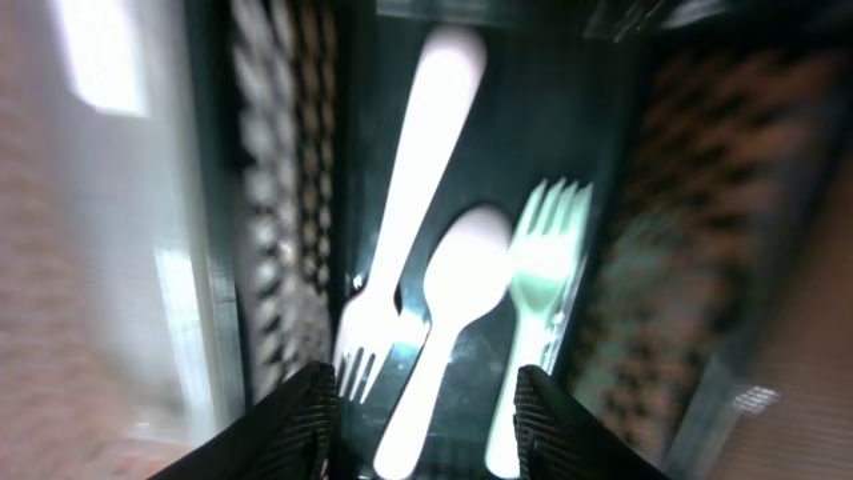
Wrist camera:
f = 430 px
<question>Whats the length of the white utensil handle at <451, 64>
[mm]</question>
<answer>about 108 mm</answer>
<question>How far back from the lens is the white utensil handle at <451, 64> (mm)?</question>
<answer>about 150 mm</answer>
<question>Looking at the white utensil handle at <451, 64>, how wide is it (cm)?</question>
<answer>about 1.9 cm</answer>
